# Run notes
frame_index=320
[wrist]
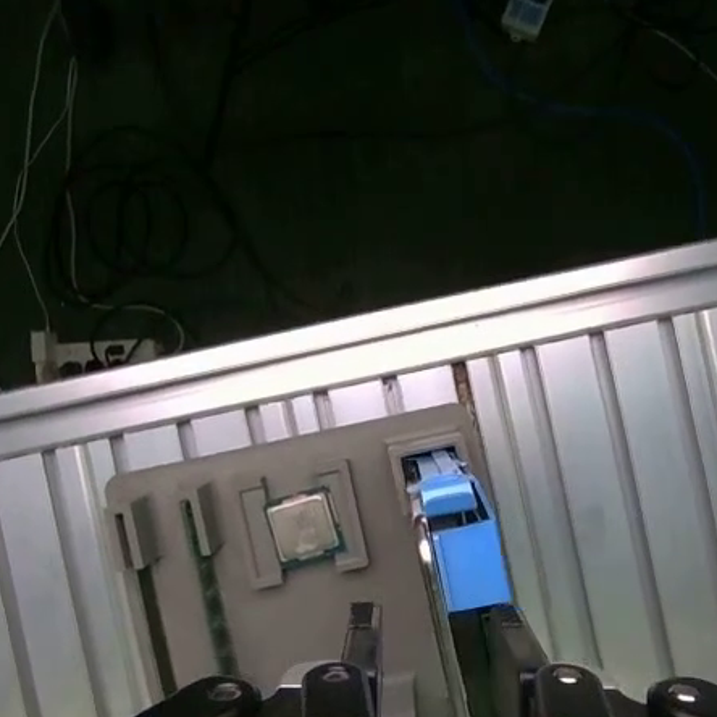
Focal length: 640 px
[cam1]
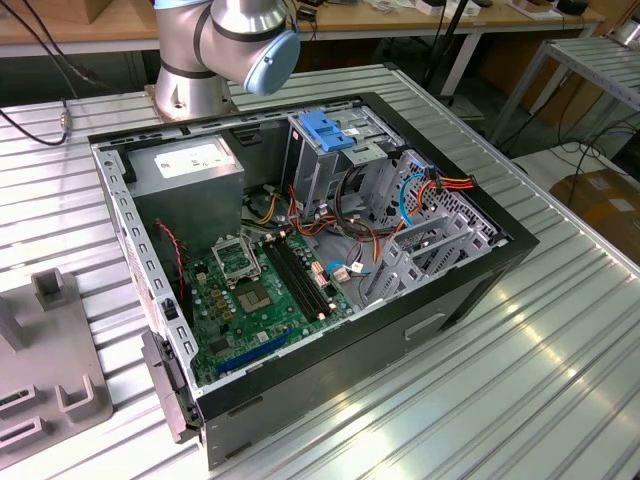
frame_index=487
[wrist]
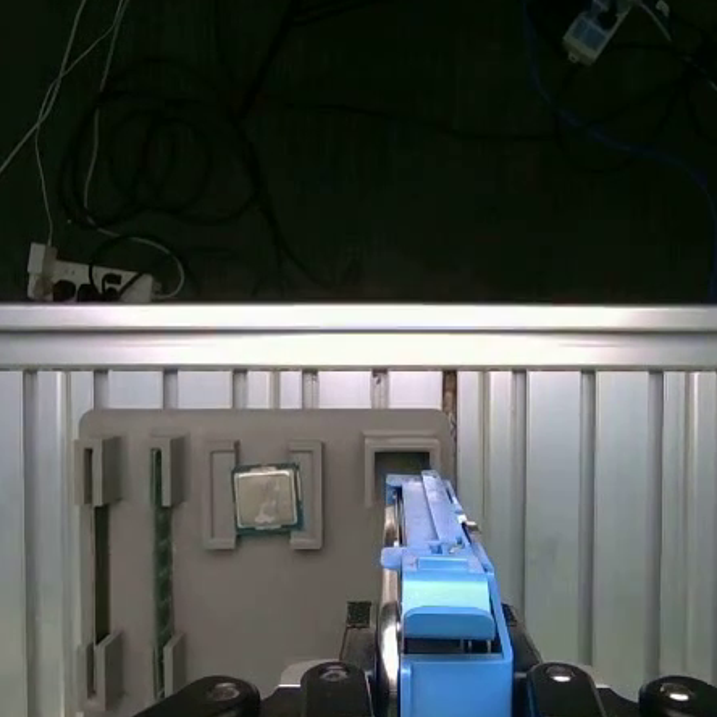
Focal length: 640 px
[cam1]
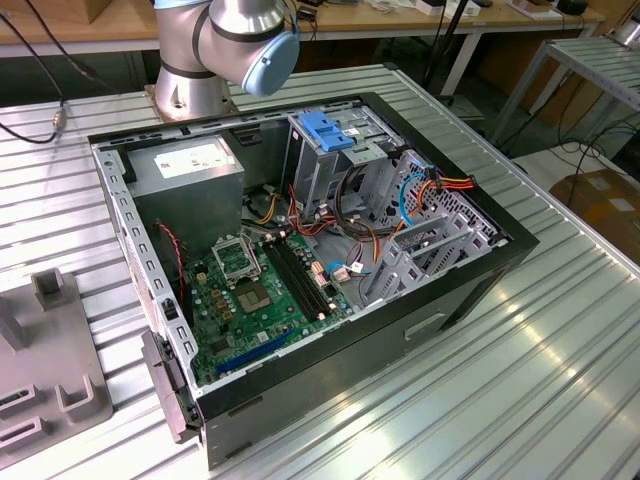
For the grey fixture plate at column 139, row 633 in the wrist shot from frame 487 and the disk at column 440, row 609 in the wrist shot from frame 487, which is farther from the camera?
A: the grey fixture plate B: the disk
A
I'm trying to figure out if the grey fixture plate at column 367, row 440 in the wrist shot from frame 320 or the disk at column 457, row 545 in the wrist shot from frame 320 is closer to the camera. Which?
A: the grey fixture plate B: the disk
B
